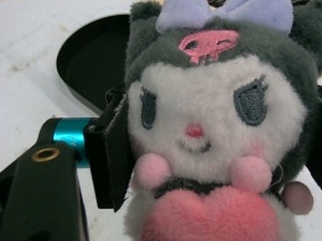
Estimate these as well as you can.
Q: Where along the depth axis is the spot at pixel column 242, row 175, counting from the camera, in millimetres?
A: About 76 millimetres from the camera.
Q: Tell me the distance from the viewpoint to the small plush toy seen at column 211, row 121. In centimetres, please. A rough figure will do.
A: Maybe 8 centimetres.
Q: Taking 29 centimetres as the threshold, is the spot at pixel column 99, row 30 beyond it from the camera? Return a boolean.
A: true
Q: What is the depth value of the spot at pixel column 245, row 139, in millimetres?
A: The spot at pixel column 245, row 139 sits about 81 millimetres away.
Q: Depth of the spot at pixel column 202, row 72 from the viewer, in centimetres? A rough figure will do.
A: Roughly 8 centimetres.
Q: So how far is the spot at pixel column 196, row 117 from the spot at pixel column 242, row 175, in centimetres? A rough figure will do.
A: 2 centimetres or so.
